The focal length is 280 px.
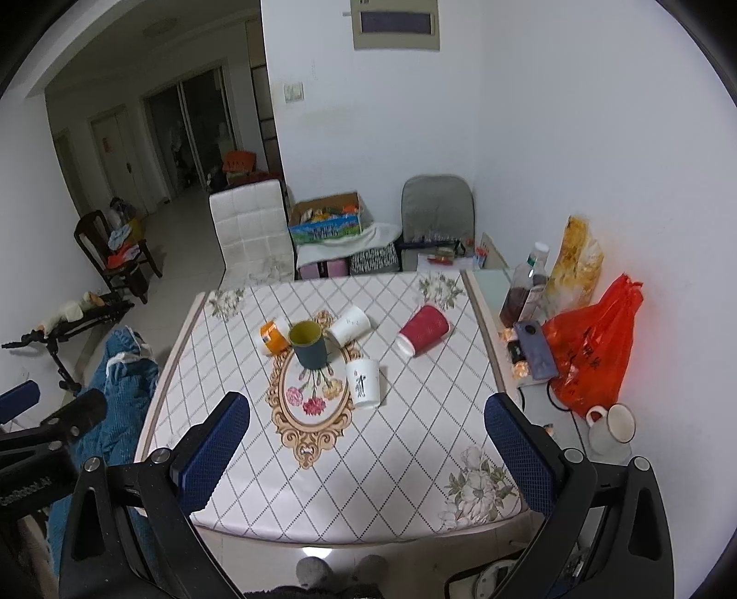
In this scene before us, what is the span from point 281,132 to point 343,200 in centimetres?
50.2

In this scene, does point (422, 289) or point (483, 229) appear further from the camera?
point (483, 229)

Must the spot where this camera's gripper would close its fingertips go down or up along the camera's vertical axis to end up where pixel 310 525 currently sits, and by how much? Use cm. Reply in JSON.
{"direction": "down", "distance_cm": 35.4}

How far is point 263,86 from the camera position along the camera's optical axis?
2738 mm

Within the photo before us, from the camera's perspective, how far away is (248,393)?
612 millimetres

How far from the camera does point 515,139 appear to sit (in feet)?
2.753

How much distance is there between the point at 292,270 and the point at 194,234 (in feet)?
7.200

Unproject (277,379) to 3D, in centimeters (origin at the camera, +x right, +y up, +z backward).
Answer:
(-21.4, -15.6, -63.8)

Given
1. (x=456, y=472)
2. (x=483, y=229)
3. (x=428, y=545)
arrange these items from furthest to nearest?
(x=483, y=229), (x=428, y=545), (x=456, y=472)

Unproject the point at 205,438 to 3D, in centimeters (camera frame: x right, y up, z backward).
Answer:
(-5.3, -4.1, -7.6)

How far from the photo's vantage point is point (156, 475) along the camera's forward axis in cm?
5.4

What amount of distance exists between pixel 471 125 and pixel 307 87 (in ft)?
2.702

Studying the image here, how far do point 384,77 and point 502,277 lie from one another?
104.3 centimetres

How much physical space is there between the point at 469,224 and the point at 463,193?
0.578 ft

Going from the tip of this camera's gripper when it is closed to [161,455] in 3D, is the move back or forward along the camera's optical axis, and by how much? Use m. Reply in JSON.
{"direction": "back", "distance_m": 0.066}

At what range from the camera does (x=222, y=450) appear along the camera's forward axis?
0.273ft

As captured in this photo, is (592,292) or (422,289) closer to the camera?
(592,292)

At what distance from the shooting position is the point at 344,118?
3.720ft

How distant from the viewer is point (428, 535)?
396 millimetres

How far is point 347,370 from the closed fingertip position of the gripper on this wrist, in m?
0.469

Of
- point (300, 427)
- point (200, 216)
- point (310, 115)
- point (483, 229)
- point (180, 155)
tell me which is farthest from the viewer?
point (180, 155)

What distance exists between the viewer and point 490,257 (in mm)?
1276

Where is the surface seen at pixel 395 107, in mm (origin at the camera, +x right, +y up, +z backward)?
(136, 985, -1090)

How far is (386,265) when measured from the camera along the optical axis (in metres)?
1.395

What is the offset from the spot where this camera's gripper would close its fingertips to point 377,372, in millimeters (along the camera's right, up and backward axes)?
(20, -87, -456)

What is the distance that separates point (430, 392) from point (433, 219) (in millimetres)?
1102

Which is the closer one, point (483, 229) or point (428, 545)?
point (428, 545)
